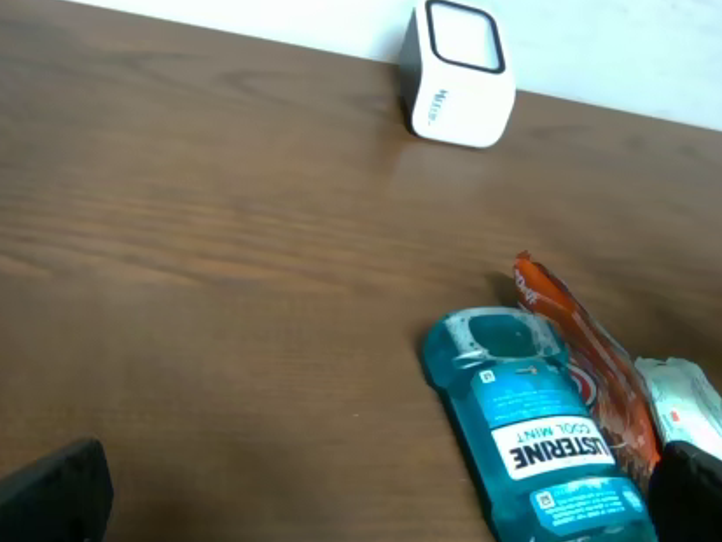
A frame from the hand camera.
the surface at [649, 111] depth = 69.3 centimeters.
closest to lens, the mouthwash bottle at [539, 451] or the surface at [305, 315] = The mouthwash bottle at [539, 451].
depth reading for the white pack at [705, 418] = 29.8 centimeters.
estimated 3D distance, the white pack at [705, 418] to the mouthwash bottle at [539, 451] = 11.9 centimeters.
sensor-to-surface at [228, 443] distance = 24.6 centimeters.
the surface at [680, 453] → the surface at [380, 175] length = 36.3 centimeters.
